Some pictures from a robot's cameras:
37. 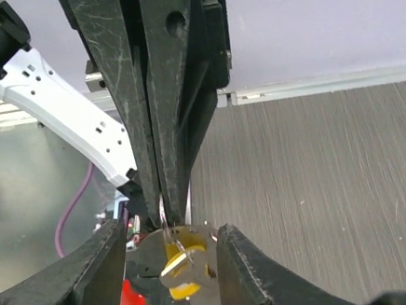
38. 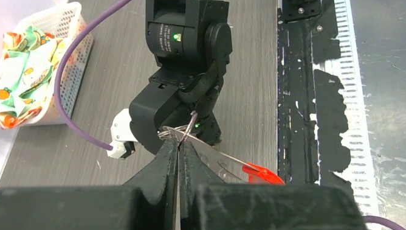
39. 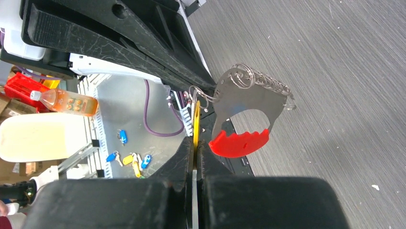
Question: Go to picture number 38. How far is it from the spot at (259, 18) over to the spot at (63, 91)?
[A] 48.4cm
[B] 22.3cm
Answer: [A] 48.4cm

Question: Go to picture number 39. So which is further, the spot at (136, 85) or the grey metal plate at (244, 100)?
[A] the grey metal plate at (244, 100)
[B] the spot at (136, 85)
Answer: [B] the spot at (136, 85)

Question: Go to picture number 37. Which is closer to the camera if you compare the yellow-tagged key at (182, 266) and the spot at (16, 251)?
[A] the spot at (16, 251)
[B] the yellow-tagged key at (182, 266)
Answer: [B] the yellow-tagged key at (182, 266)

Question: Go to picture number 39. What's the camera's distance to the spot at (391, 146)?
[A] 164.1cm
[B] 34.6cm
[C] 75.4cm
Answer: [B] 34.6cm

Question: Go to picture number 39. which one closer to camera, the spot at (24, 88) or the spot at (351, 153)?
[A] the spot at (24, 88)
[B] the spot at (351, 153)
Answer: [B] the spot at (351, 153)

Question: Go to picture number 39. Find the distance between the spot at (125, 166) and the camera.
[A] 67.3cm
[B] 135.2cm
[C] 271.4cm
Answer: [A] 67.3cm

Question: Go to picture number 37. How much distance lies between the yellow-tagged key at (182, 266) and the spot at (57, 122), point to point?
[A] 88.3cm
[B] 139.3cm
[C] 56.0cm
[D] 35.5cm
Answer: [D] 35.5cm

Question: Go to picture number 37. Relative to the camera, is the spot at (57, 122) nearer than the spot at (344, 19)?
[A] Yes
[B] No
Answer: [A] Yes

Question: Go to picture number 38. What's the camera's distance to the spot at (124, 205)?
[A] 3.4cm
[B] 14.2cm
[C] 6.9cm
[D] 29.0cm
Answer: [A] 3.4cm

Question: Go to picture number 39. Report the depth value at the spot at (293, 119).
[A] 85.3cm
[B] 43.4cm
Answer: [B] 43.4cm

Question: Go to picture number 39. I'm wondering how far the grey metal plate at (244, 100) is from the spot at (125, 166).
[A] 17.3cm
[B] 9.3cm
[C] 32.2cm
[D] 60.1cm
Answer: [D] 60.1cm

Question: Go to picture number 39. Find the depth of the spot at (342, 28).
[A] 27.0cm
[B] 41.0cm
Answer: [B] 41.0cm

